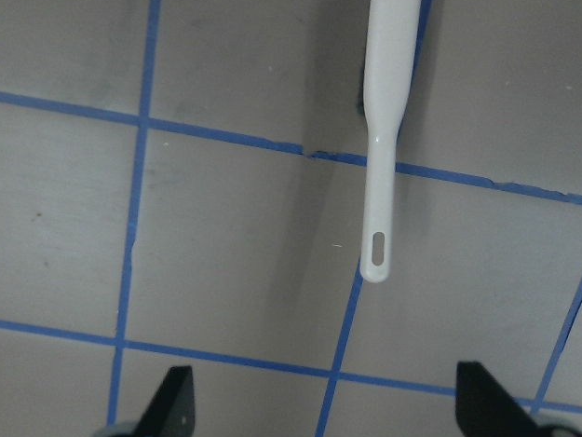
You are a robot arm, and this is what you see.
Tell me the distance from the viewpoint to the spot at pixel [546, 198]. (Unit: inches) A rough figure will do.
It's about 17 in away.
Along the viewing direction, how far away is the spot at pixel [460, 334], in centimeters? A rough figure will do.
Depth: 47 cm.
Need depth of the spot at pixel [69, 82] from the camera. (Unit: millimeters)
Its depth is about 398 mm.
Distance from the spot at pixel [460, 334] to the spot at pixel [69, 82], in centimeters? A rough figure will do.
I'd say 47 cm.
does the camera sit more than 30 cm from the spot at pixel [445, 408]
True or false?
True.
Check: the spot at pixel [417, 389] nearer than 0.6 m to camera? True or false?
True.
